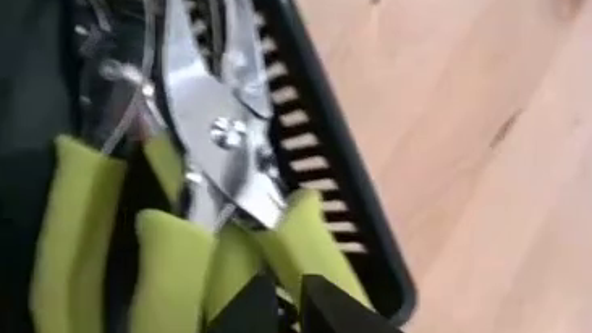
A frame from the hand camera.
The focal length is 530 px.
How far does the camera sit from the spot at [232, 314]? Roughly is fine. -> Close to 0.08 m.
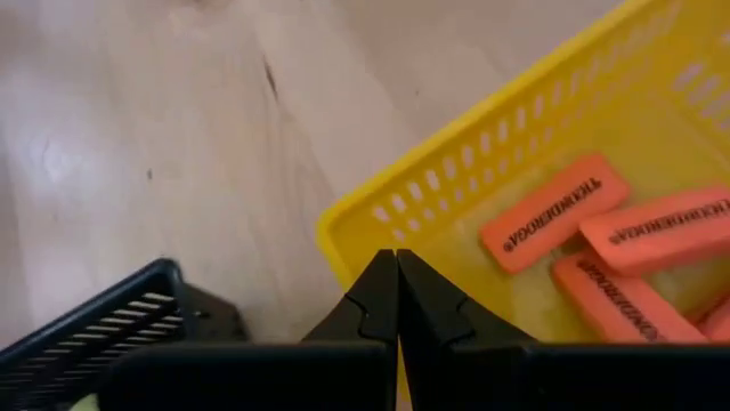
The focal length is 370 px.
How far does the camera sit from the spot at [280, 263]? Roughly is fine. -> Close to 0.18 m.
